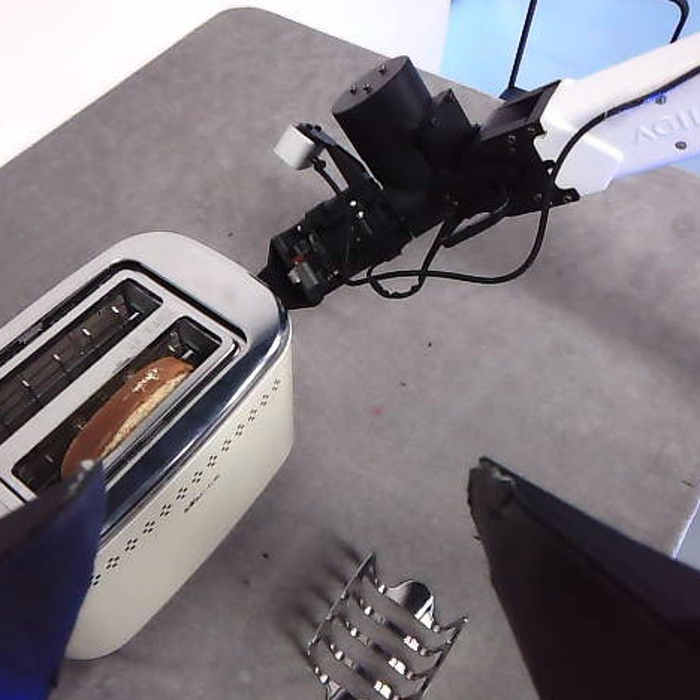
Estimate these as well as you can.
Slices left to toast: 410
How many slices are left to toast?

There are 410 slices left to toast.

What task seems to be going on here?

A robot seems to be toasting a slice of bread.

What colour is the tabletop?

The tabletop is grey.

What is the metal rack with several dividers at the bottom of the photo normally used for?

Holding slices of toast upright.

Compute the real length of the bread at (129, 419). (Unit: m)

Based on the photo, the length of the bread at (129, 419) is estimated at 0.096 m.

